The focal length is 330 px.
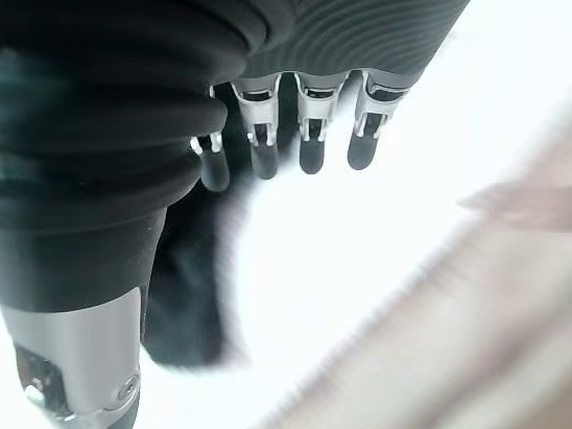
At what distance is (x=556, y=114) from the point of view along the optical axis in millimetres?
224

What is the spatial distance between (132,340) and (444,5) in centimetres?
10.8

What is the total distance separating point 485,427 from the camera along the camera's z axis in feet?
0.876

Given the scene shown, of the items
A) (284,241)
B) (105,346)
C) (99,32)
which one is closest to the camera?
(99,32)

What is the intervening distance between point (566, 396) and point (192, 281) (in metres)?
0.310

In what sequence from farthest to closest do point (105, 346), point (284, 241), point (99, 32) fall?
point (284, 241)
point (105, 346)
point (99, 32)

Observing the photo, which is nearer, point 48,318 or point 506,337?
point 48,318

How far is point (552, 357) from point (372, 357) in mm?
152

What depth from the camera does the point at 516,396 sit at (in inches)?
10.53

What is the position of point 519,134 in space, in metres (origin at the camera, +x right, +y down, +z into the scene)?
(0.154, -0.053, 0.224)

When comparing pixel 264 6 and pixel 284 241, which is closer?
pixel 264 6

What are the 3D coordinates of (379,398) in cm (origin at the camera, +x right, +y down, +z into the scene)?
(7.9, 15.5, 27.2)

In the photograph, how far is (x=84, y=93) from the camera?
0.049 m

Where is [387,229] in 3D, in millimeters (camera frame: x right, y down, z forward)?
(71, 11, 231)

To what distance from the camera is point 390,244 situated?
233mm

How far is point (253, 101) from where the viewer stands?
129mm

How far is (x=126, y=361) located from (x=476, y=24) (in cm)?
28.6

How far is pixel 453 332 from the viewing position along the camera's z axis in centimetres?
26.1

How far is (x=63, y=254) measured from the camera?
0.061m

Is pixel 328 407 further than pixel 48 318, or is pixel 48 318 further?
pixel 328 407

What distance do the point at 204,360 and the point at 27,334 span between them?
0.198 metres

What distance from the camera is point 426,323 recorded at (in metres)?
0.254

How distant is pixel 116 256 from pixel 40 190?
0.019 m
